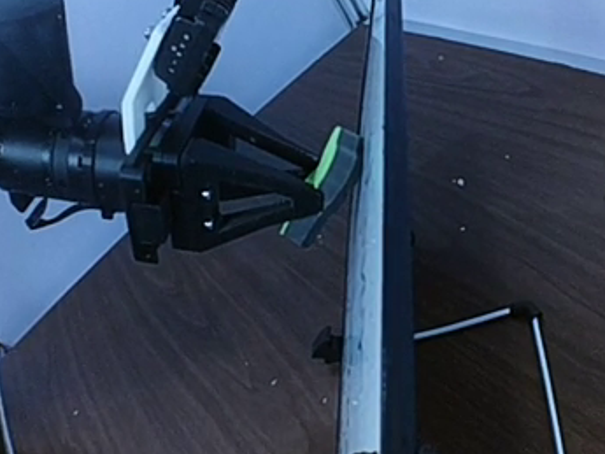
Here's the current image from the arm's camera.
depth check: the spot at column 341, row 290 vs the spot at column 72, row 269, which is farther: spot at column 72, row 269
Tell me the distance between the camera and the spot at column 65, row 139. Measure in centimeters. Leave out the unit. 31.9
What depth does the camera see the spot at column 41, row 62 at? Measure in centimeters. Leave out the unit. 29.6
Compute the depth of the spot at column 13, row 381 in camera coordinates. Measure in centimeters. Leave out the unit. 68.0
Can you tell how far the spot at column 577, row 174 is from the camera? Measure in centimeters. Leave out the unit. 45.0
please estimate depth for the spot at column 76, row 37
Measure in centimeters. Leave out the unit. 68.6
